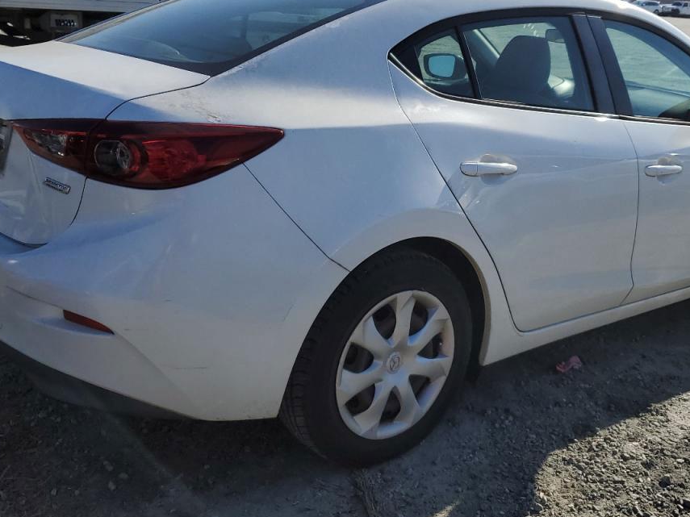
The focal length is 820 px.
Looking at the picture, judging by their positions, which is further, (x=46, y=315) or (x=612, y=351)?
(x=612, y=351)

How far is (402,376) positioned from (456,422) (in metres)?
0.53

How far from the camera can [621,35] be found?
3.45 metres

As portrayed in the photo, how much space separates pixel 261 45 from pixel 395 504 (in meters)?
1.54

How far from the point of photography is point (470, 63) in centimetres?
290

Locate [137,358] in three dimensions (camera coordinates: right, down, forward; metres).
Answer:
(-0.57, 0.27, 2.30)

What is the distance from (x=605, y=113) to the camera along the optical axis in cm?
323

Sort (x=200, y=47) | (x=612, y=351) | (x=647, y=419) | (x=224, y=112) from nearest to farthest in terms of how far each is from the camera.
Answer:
(x=224, y=112) < (x=200, y=47) < (x=647, y=419) < (x=612, y=351)

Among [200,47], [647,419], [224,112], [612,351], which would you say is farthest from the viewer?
[612,351]

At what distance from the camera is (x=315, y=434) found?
102 inches

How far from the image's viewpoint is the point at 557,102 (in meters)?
3.11

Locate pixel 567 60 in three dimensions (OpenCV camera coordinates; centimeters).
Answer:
(90, -80, 322)

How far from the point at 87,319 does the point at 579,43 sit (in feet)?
7.23

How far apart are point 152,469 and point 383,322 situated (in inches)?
35.7

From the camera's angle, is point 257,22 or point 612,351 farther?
point 612,351

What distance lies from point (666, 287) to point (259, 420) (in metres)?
1.89

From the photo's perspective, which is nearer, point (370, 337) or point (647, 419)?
point (370, 337)

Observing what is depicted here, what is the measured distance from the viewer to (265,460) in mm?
2866

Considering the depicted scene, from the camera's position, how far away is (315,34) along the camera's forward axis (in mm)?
2645

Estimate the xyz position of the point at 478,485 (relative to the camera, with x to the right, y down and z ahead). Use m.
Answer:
(0.46, 0.77, 2.79)

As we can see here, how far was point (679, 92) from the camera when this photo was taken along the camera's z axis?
3716mm

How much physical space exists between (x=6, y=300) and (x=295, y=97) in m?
1.03

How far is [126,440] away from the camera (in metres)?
2.93
